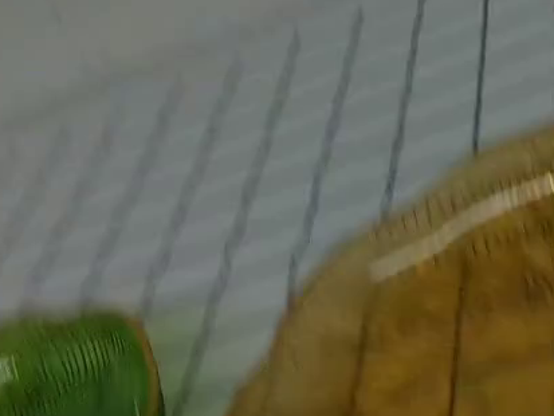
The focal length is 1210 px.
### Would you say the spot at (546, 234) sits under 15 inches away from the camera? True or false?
False

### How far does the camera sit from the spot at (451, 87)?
About 26.8 inches

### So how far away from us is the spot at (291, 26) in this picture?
About 33.0 inches

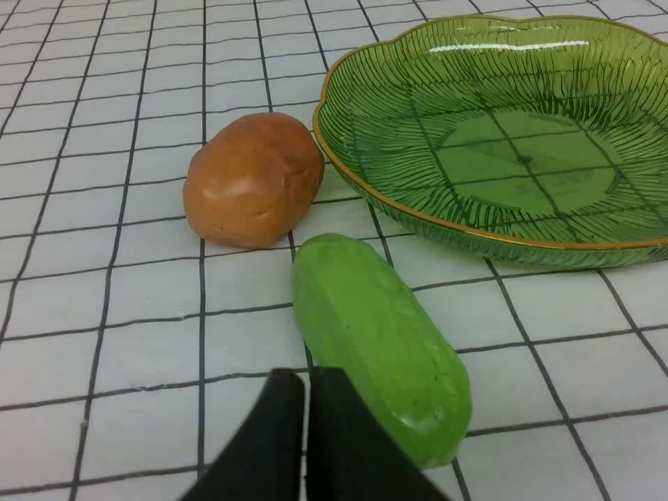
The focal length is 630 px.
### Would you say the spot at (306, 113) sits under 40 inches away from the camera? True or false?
True

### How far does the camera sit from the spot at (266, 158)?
About 12.2 inches

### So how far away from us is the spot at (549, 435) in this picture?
About 9.7 inches

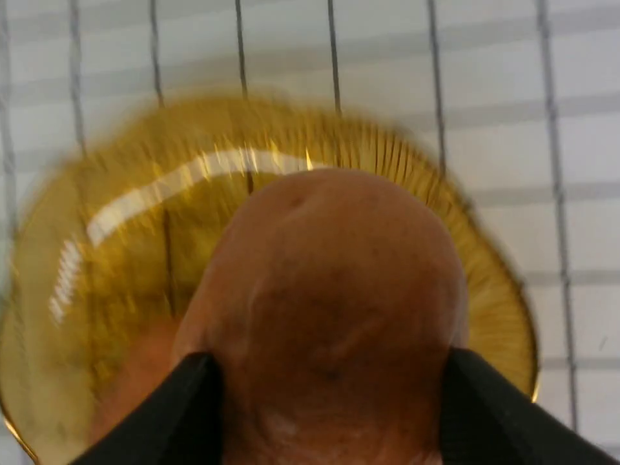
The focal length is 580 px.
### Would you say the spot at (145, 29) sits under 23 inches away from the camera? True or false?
True

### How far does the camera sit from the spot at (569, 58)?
About 10.2 inches

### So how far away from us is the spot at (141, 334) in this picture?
About 11.9 inches

